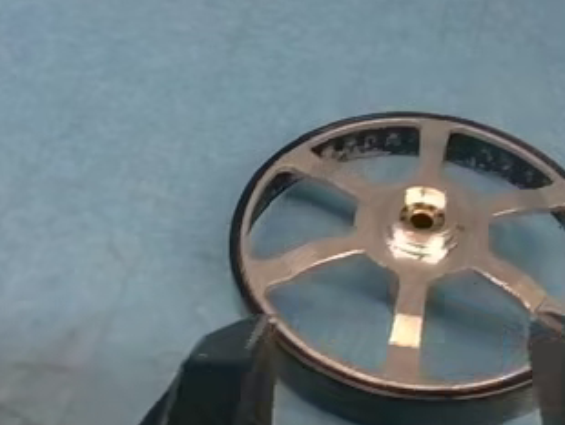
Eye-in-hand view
How far off is pixel [197, 190] from whoever took this picture? Give it in cm. Number only.
Answer:
19.2
How far back from the lens is pixel [418, 316]? Give it in cm. Number only.
Answer:
15.2
Am I right that pixel [502, 179] is closer to the camera than pixel [179, 68], or not?
Answer:
yes
Find the real distance, not the image one, between pixel [179, 68] and pixel [81, 57]. Give it in cm. Number only.
Answer:
2.8
